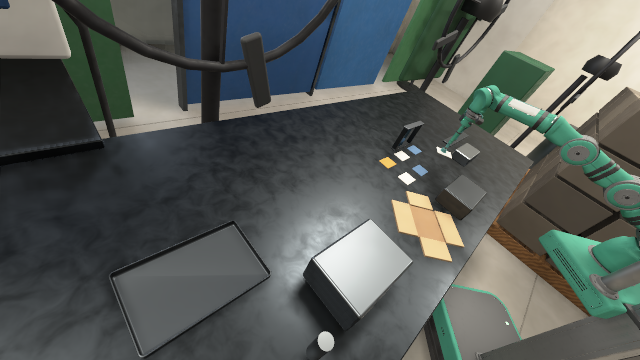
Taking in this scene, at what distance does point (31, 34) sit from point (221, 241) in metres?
0.923

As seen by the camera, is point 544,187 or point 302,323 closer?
point 302,323

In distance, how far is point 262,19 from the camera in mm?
2351

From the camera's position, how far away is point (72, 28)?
152.3cm

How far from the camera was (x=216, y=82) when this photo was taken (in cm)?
100.7

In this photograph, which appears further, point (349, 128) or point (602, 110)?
point (602, 110)

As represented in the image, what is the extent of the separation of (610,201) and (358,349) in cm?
105.3

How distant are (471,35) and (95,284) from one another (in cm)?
692.7

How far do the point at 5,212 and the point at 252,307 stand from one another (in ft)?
2.028

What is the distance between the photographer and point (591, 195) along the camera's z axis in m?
1.900

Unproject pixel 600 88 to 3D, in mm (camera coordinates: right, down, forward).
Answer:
(4811, -1569, 4362)

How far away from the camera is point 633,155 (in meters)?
1.697

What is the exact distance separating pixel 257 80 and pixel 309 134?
1.089 ft

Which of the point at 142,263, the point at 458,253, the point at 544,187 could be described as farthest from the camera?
the point at 544,187

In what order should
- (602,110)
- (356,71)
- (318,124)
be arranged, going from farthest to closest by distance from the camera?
(356,71)
(602,110)
(318,124)

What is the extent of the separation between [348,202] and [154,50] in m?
0.789

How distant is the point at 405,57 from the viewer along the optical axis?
4599mm

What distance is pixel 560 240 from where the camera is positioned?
1.026 m

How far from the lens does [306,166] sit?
1046 mm

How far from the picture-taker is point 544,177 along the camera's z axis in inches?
89.72

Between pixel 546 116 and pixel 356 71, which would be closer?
pixel 546 116

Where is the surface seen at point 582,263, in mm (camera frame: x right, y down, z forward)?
(981, 312, 950)

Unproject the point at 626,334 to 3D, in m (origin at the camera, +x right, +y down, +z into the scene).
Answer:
(1.006, 0.507, 0.834)
